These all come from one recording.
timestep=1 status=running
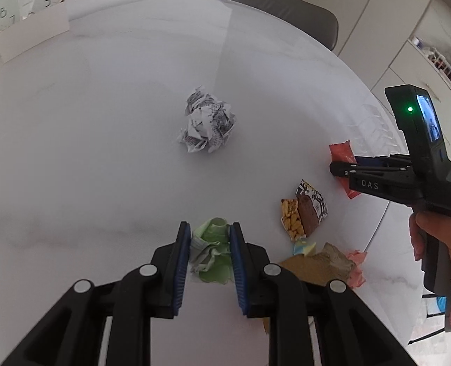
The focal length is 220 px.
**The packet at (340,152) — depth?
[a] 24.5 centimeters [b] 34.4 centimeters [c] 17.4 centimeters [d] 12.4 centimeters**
a

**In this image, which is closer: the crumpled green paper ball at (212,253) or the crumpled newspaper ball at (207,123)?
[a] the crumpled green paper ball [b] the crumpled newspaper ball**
a

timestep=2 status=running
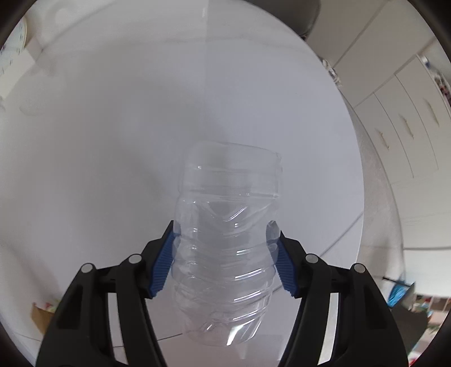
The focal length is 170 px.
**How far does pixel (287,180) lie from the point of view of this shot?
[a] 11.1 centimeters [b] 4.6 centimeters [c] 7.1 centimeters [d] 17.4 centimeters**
d

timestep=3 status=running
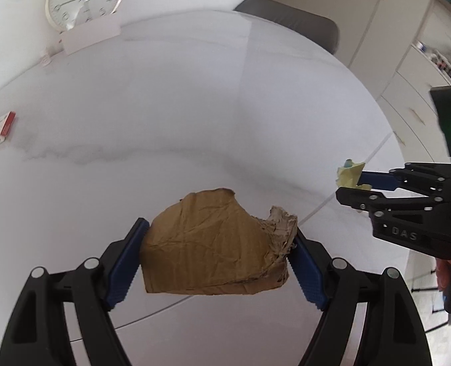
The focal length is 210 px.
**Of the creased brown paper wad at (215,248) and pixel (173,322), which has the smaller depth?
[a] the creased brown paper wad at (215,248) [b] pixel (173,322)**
a

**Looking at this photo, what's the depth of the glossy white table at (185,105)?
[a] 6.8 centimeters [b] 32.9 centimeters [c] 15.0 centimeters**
b

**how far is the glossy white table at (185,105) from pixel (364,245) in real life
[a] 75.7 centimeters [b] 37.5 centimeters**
b

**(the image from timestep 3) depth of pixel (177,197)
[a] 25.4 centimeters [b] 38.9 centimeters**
a

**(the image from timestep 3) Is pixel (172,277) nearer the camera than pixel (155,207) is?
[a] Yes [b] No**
a

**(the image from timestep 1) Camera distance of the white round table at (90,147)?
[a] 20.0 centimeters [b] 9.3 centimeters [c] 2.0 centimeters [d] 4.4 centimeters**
a

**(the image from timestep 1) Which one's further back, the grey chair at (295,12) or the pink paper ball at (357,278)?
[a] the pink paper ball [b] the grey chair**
b

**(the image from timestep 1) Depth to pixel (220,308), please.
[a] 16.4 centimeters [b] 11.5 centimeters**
a

